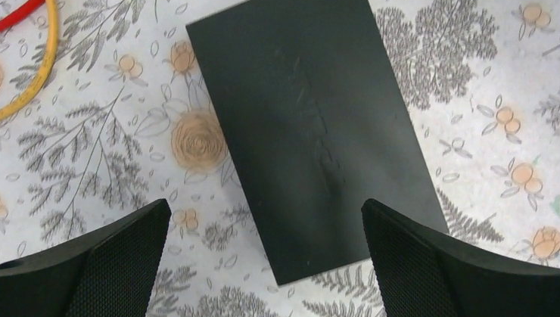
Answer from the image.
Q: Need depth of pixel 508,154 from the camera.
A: The camera is 20 cm from pixel 508,154.
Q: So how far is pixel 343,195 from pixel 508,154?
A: It comes to 11 cm.
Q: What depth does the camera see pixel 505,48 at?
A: I'd estimate 20 cm.
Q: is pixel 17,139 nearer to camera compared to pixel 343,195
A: no
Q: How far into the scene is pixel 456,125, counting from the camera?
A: I'd estimate 20 cm.
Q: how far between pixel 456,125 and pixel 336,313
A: That's roughly 14 cm.
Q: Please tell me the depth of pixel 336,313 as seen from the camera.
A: Looks like 21 cm.
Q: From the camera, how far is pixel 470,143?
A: Approximately 20 cm.
